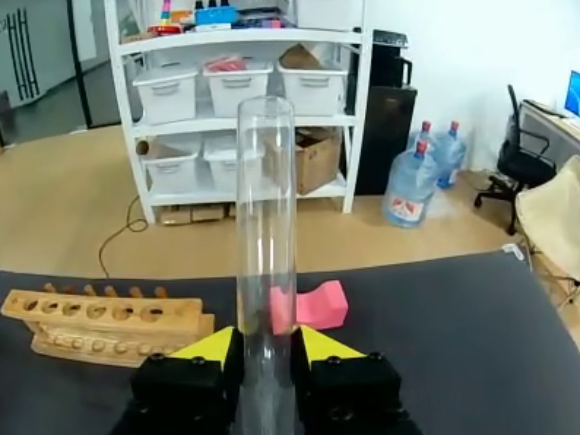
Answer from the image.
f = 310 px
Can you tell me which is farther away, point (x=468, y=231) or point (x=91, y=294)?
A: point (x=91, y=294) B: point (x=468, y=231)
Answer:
B
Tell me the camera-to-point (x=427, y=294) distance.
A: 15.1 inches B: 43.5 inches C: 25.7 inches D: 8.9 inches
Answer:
A
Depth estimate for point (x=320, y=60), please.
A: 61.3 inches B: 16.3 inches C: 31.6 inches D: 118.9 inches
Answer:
A
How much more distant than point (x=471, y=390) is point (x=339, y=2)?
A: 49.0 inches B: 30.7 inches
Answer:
B
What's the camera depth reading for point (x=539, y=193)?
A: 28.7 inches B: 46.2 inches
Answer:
B
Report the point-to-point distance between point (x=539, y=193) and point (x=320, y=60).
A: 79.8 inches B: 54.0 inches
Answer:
B
